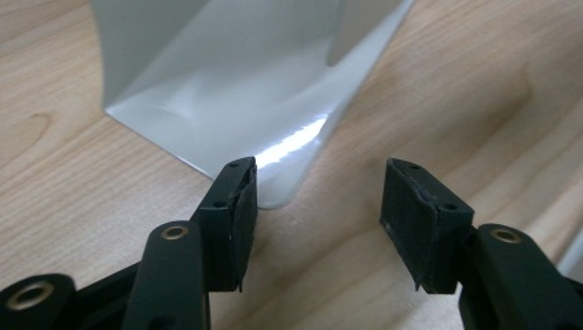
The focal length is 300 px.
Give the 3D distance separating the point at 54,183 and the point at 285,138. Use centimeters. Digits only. 9.0
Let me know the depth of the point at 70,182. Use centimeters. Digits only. 11.3
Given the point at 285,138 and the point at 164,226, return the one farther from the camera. point at 285,138
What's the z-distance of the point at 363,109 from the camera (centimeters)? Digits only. 12.4
